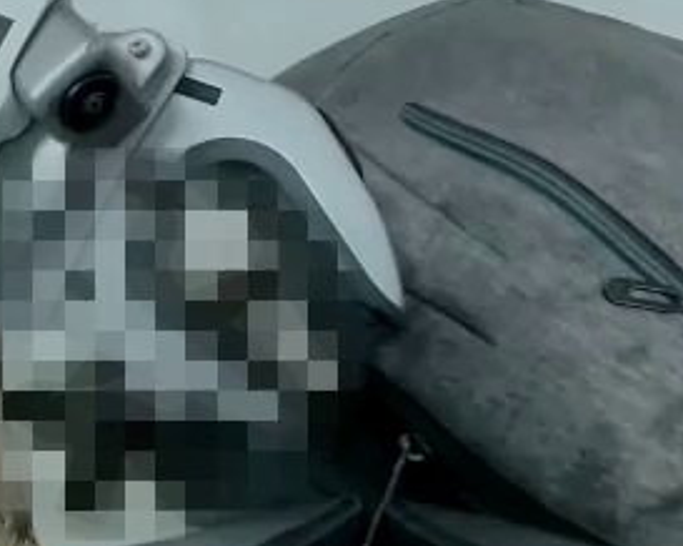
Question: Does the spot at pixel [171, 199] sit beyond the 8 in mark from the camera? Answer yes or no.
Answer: no

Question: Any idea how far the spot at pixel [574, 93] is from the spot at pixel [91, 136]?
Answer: Looks like 19.2 cm.

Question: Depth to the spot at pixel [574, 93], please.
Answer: That's 15.2 cm.

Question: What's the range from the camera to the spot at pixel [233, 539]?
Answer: Somewhere near 6.9 cm.

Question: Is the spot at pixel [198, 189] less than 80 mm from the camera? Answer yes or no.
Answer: no

